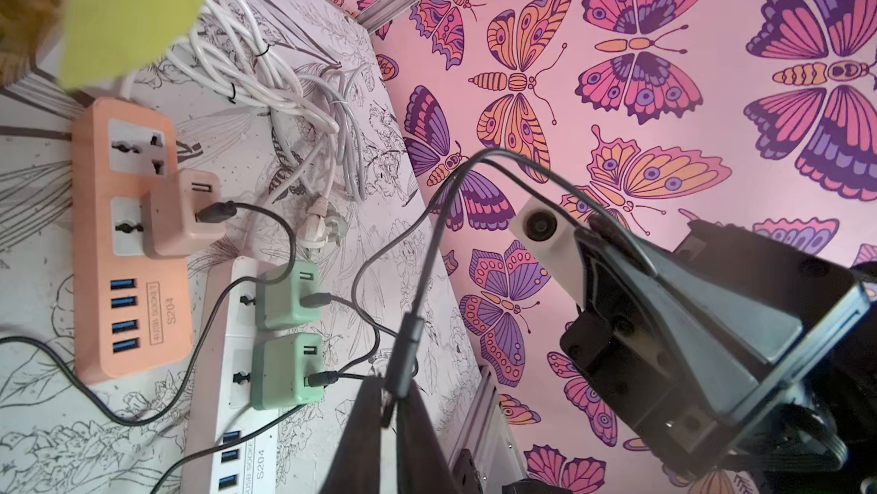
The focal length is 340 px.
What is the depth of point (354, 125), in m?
0.481
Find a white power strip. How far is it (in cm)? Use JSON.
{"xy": [230, 480], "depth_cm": 21.3}
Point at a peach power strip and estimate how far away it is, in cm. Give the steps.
Location: (132, 306)
Opposite edges: (129, 103), (134, 373)
Size in the image = sqrt((134 - 129)^2 + (373 - 103)^2) = 270 px
True size ≈ 15.7 cm
Distance = focal length * true size / size in the image = 340 * 15.7 / 270 = 19.8 cm
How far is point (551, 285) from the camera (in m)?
0.640
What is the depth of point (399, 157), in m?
0.662
